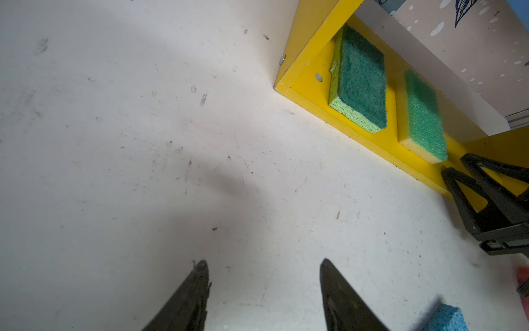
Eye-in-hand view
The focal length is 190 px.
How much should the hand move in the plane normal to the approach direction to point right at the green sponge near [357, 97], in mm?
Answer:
right by 99mm, up by 56mm
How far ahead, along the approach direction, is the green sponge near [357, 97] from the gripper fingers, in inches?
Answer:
5.6in
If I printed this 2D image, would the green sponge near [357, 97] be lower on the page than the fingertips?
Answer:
no
